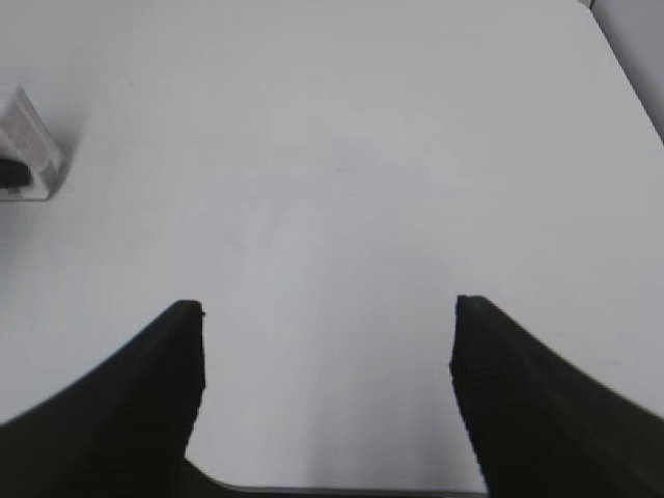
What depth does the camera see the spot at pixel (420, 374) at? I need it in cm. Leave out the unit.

37

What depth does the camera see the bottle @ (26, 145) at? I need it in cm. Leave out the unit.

43

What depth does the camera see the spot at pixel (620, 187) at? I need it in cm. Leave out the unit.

47

